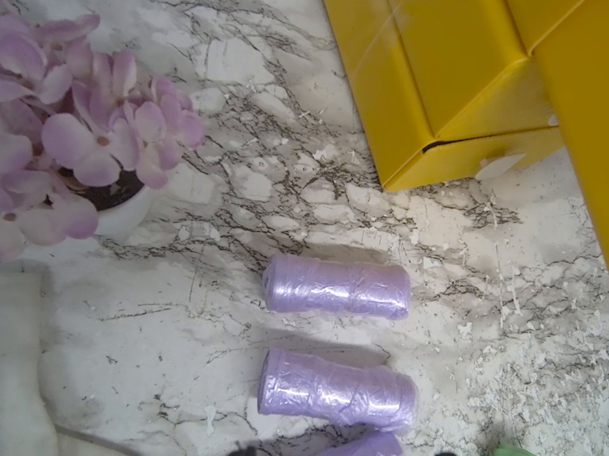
What's the biggest dimension of the lilac roll at pixel (x=305, y=385)?
Answer: Roughly 0.100 metres.
